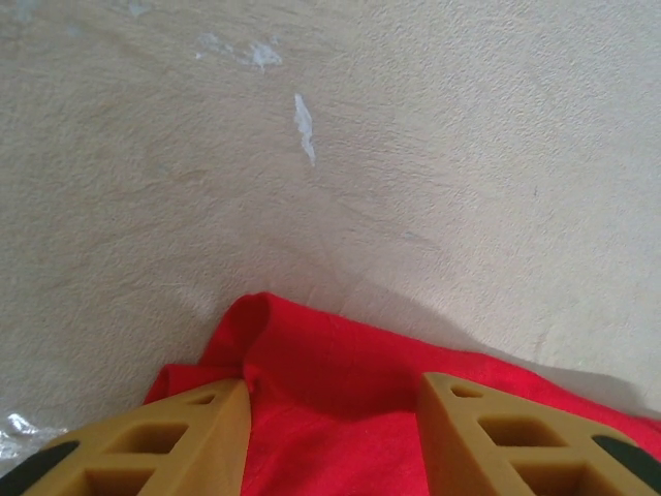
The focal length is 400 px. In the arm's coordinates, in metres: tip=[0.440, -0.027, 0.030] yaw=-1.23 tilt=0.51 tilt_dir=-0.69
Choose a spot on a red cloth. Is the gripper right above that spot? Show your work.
Red cloth: pixel (332, 379)
Going straight down, the gripper lands at: (328, 390)
Gap right in the picture ≈ 0.001 m
Gap up in the picture ≈ 0.003 m
Picture right, in the arm's axes = (cos(yaw), sin(yaw)) = (cos(-1.23), sin(-1.23)) = (0.334, -0.942)
Picture up, in the arm's axes = (-sin(yaw), cos(yaw)) = (0.942, 0.334)
Move = gap right × picture right + gap up × picture up = 0.001 × (0.334, -0.942) + 0.003 × (0.942, 0.334) = (0.003, 0.000) m
New position = tip + move = (0.440, -0.027) + (0.003, 0.000) = (0.443, -0.027) m
Distance to move = √(0.003² + 0.000²) = 0.003 m
Lined up (within 0.02 m)? 0.003 < 0.02, so yes
